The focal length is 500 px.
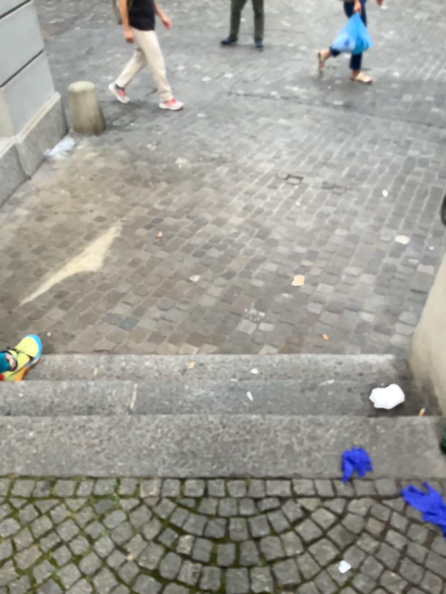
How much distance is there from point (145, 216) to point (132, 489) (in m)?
2.52

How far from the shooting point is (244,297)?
3.00m

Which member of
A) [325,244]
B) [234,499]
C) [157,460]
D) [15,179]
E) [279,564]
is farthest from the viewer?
[15,179]

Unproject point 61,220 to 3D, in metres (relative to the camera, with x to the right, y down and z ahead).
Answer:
(-1.20, -0.57, 3.72)

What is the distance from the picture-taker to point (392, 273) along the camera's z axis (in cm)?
317

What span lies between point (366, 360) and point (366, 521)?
1.05 m

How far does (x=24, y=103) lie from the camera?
13.8ft

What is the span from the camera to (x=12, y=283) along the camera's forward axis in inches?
123

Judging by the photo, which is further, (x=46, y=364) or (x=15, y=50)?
(x=15, y=50)

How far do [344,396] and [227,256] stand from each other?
1.50 metres

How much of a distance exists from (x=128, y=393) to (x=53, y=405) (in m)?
0.30

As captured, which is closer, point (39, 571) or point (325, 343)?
point (39, 571)

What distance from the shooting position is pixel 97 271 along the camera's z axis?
3.22 meters

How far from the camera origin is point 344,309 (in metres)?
2.91

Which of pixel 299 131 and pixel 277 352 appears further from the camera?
pixel 299 131

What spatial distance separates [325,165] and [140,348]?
2631mm

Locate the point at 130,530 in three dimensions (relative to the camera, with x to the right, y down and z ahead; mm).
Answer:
(-271, 686, 1481)

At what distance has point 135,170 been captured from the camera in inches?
174

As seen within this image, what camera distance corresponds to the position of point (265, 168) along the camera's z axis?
4.38m

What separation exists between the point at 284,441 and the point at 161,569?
56 centimetres

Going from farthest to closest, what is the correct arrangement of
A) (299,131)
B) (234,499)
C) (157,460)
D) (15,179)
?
(299,131), (15,179), (157,460), (234,499)

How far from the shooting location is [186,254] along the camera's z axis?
336 cm

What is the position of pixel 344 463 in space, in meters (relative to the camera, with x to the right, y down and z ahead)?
(0.39, 0.54, 1.63)
